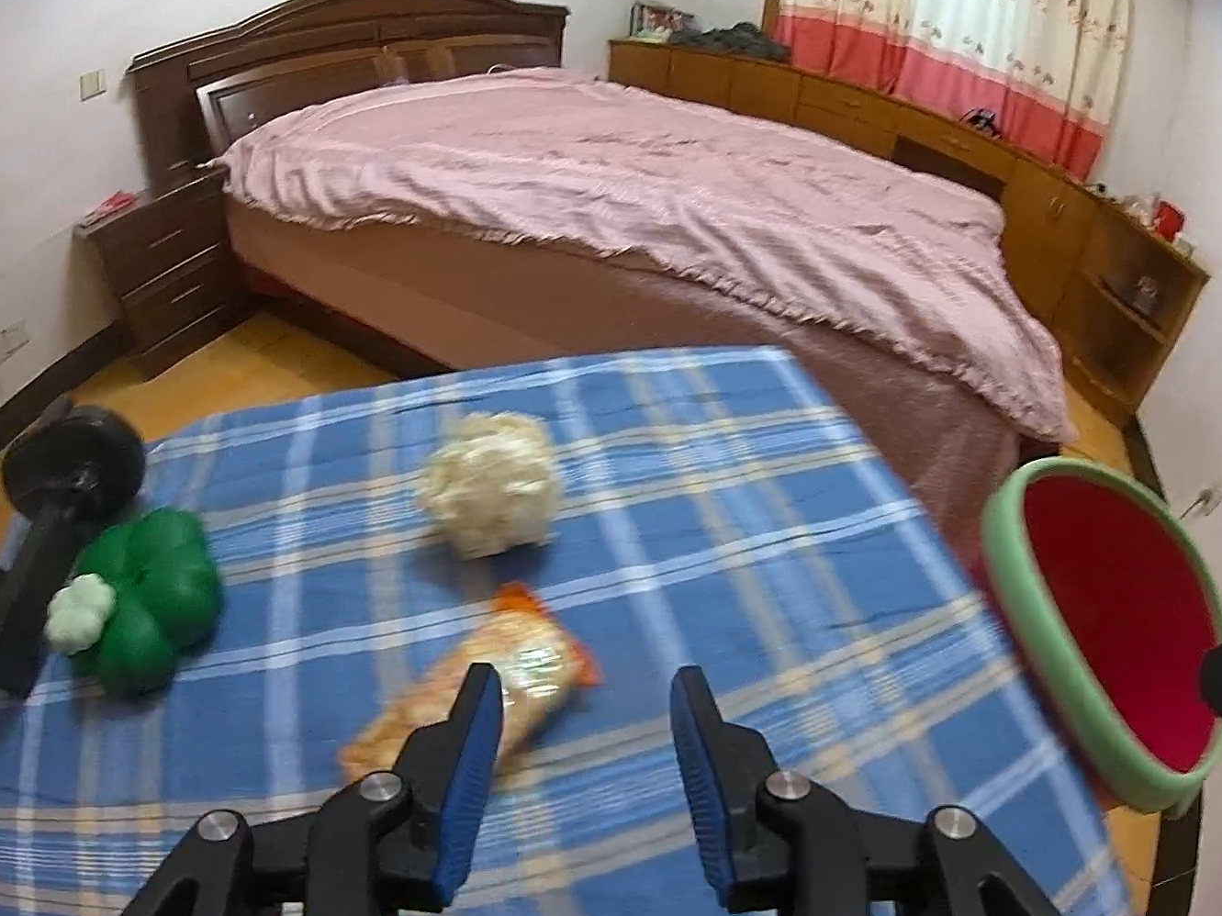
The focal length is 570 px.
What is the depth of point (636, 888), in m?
0.157
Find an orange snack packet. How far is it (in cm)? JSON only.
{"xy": [536, 659], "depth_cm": 18.7}
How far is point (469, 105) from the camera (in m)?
1.392
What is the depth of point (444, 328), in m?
0.977
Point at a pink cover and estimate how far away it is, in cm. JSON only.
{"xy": [786, 220], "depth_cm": 71.9}
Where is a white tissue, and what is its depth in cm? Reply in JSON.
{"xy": [490, 485], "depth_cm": 20.8}
